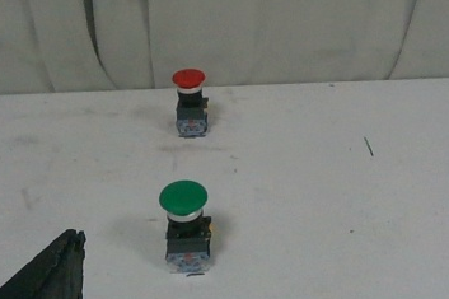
Input: How much more must the gripper move forward for its fingers to be level with the green button seen at x=182, y=197?
Output: Roughly 24.0cm
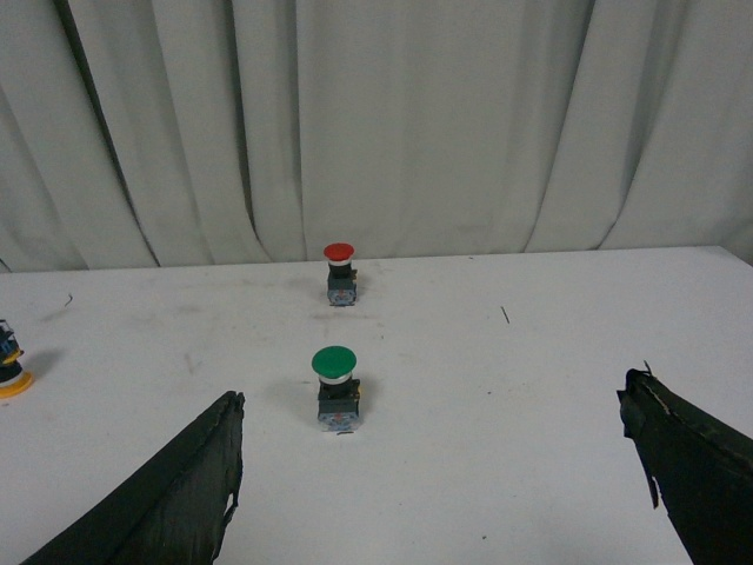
Input: How much more must the gripper move forward for its fingers to be level with the green button seen at x=333, y=361?
Output: Roughly 24.0cm
